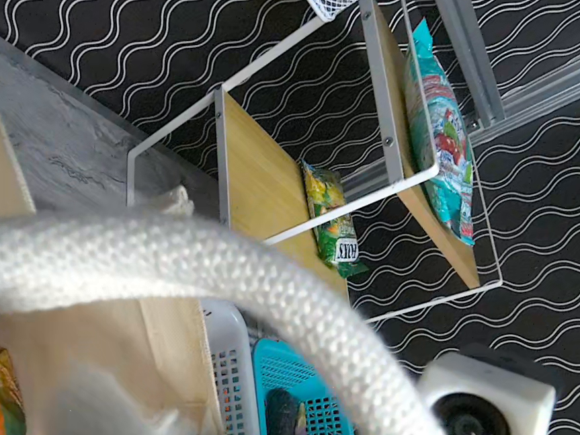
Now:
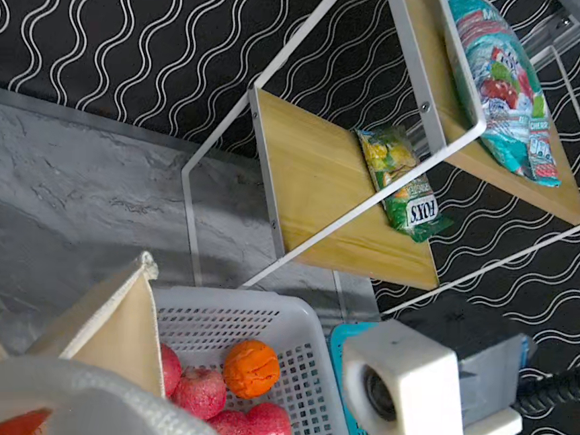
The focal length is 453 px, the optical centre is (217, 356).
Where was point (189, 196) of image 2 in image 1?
[132, 180]
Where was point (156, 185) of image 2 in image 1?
[100, 159]
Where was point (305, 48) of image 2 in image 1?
[268, 72]
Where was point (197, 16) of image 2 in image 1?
[176, 3]
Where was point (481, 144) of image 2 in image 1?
[424, 189]
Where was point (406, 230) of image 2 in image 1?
[332, 264]
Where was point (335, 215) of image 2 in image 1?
[276, 231]
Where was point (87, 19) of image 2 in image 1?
out of view
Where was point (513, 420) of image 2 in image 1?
moved
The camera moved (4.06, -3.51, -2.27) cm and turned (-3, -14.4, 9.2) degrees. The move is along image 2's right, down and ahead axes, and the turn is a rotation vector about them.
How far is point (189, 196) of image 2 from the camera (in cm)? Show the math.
In image 1: (132, 180)
Lens distortion: small, but non-square pixels can throw off triangulation
Depth by eye ≈ 63.4 cm
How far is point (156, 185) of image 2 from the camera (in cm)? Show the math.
In image 1: (100, 159)
Lens distortion: small, but non-square pixels can throw off triangulation
Depth by eye ≈ 60.8 cm
